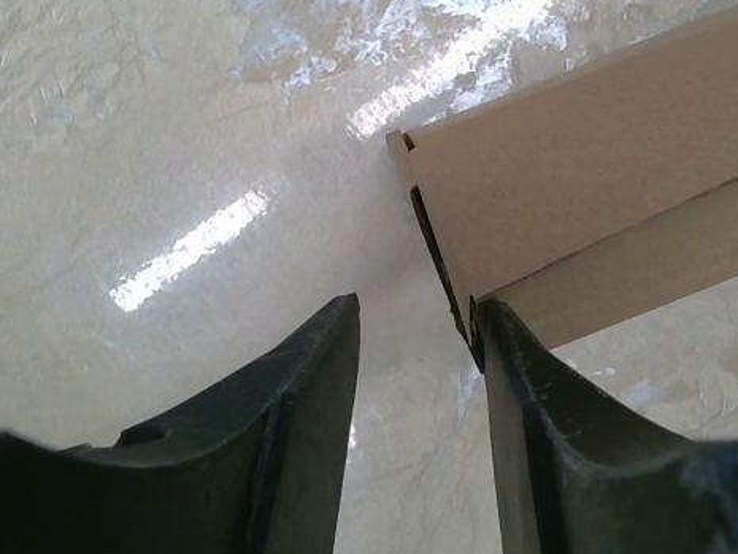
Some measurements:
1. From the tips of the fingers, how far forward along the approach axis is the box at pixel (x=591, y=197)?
Still 16 mm.
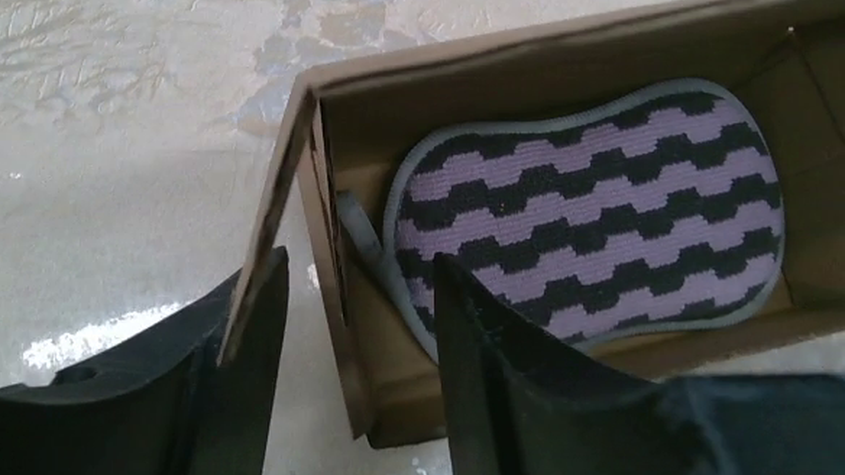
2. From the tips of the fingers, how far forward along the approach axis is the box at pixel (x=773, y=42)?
Still 86 mm.
